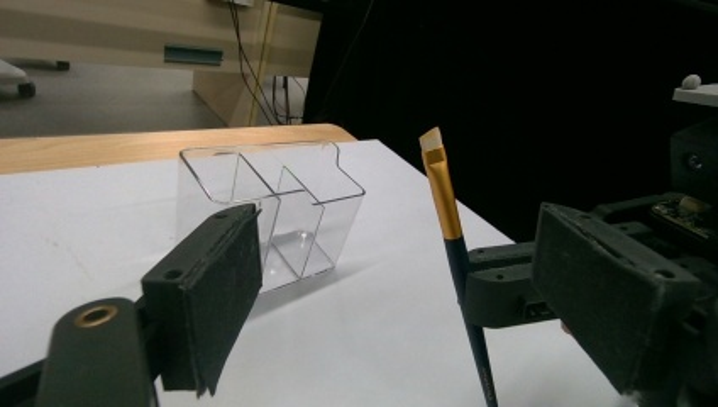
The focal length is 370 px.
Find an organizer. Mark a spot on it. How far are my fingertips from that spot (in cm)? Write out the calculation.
Where the fingertips would meet: at (390, 228), depth ≈ 11.4 cm
Organizer: at (288, 177), depth ≈ 29.5 cm
Ahead = object depth - fingertip depth = 29.5 - 11.4 = 18.1 cm
Right of the fingertips ≈ -6.6 cm
Down from the fingertips ≈ -2.9 cm
Total distance = √(ahead² + right² + down²) = √(18.1² + (-6.6)² + (-2.9)²) = 19.5 cm
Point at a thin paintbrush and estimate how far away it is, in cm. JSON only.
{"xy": [429, 139], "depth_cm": 12.8}
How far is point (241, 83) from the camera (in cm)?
160.9
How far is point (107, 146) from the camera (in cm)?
40.9
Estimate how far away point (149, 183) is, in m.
0.354
